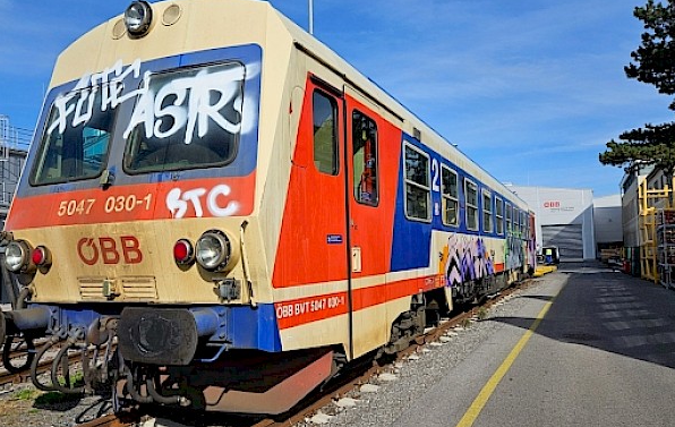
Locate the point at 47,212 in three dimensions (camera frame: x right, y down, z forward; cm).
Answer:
(-241, -1, 518)

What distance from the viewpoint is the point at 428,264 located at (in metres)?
8.54

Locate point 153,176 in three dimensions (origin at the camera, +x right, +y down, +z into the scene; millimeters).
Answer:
(-1404, -285, 4770)

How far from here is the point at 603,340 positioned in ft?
34.6

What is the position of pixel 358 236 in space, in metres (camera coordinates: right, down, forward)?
(0.20, 0.22, 5.98)

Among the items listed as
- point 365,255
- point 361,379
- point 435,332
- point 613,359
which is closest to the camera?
point 365,255

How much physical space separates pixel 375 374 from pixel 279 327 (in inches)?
137

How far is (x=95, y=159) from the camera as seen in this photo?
17.0 feet

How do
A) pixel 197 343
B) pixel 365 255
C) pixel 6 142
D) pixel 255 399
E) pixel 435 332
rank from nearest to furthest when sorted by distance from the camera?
1. pixel 197 343
2. pixel 255 399
3. pixel 365 255
4. pixel 435 332
5. pixel 6 142

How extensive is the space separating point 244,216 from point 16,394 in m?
4.88

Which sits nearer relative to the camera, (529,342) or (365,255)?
(365,255)

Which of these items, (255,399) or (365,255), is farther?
(365,255)

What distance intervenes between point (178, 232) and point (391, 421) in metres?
2.76

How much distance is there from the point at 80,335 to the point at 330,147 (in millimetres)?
2612

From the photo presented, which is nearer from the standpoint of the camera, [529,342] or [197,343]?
[197,343]

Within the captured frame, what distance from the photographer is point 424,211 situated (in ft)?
27.6

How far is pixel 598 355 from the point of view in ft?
30.0

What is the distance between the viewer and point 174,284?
15.2 ft

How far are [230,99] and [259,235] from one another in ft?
3.75

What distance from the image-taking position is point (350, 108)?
19.6ft

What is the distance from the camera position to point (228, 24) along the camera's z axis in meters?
4.99

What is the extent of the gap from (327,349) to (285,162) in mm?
1865

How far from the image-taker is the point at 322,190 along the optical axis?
529cm
